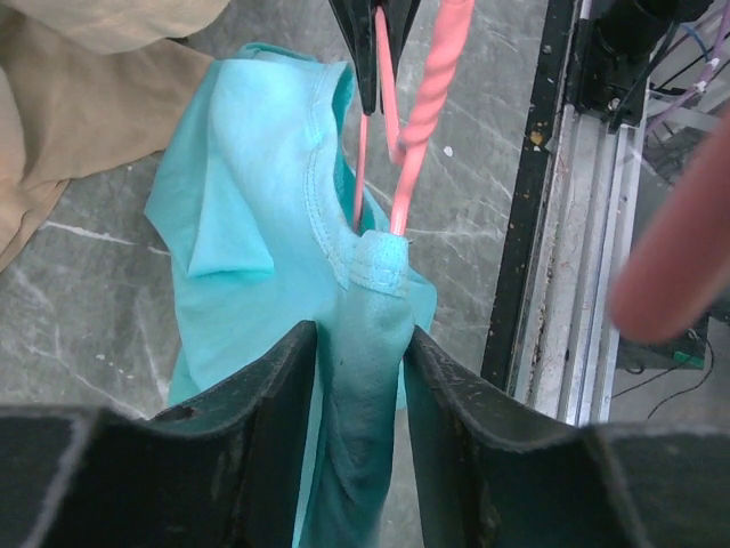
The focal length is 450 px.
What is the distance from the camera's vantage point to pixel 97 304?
0.386 meters

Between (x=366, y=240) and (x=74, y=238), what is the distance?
379mm

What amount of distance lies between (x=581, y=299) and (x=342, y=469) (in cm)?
36.7

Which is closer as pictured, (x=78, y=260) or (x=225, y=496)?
(x=225, y=496)

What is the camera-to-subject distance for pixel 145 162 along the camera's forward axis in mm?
416

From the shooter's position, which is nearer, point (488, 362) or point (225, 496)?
point (225, 496)

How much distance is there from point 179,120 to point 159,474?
442 millimetres

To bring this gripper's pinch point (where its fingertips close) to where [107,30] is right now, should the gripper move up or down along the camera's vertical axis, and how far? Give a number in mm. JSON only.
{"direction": "up", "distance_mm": 161}

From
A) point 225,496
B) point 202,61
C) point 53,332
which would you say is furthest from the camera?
point 202,61

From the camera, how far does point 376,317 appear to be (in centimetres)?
12.1

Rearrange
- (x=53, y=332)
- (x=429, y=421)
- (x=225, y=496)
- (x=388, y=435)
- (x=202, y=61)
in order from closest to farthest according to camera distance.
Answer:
(x=225, y=496), (x=429, y=421), (x=388, y=435), (x=53, y=332), (x=202, y=61)

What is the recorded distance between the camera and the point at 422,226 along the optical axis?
42.5 centimetres

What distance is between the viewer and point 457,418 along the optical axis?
2.97 inches

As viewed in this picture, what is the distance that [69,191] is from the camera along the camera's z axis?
40.5cm

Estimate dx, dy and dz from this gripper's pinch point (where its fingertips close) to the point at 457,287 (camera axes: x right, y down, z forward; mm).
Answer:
(86, -9, 267)

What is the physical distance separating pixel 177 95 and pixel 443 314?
1.076 ft

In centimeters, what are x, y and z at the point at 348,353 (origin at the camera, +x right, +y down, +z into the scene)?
(-0.4, 2.1, 12.5)

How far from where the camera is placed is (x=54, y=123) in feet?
1.283

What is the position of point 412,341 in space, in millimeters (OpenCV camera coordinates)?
(14, 19, 133)

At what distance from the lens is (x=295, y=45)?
17.97 inches

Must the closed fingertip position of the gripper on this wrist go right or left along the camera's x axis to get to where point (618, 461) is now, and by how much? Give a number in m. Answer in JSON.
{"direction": "right", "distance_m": 0.017}

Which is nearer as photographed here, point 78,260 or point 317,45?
point 78,260

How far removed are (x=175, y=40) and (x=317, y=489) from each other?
469 millimetres

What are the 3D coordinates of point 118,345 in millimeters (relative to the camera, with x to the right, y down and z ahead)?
(-211, 59, 380)

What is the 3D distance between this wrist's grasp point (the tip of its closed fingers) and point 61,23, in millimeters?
264

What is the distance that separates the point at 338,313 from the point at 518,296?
1.101 feet

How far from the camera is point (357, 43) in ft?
0.643
